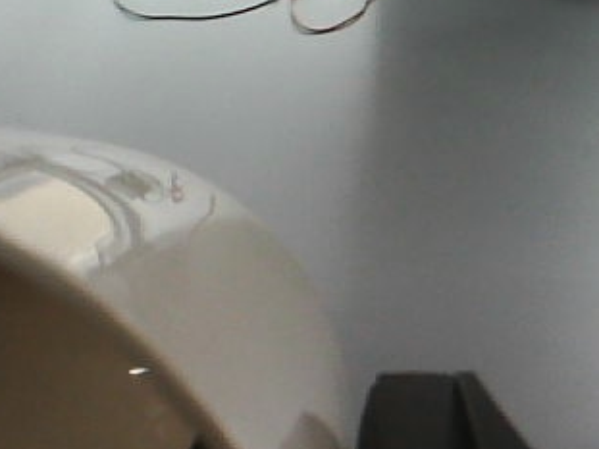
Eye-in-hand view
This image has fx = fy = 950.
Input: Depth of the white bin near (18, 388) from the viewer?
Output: approximately 0.18 m
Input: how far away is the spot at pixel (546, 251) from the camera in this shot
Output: approximately 1.61 m
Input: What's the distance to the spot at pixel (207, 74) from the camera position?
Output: approximately 2.19 m
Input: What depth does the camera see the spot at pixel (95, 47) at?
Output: approximately 2.34 m
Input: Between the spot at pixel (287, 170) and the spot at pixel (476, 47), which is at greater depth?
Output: the spot at pixel (476, 47)
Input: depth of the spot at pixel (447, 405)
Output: approximately 0.11 m
